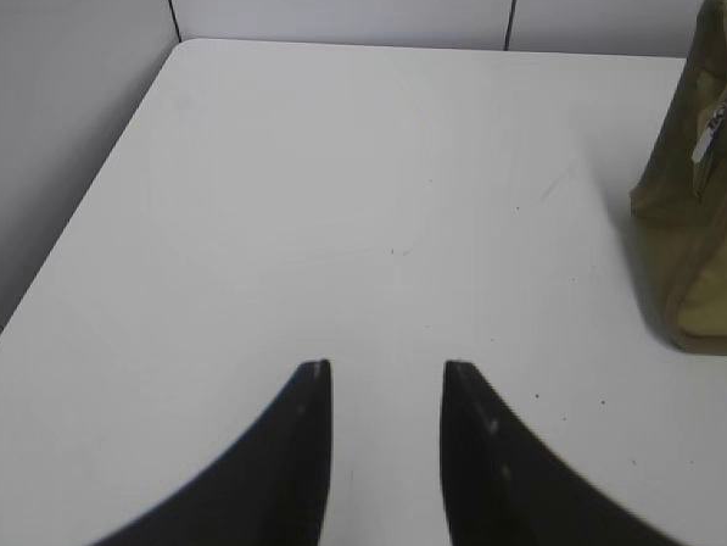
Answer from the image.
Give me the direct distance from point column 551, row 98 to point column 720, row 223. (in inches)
My estimate is 11.8 inches.

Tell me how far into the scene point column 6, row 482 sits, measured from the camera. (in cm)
Its depth is about 35.2 centimetres.

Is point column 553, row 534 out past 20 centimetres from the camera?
no

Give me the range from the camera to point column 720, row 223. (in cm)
About 34.1 centimetres from the camera.

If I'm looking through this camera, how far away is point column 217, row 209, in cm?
Close to 50.0 centimetres.

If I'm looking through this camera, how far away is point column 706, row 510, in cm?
It's roughly 33.4 centimetres from the lens.

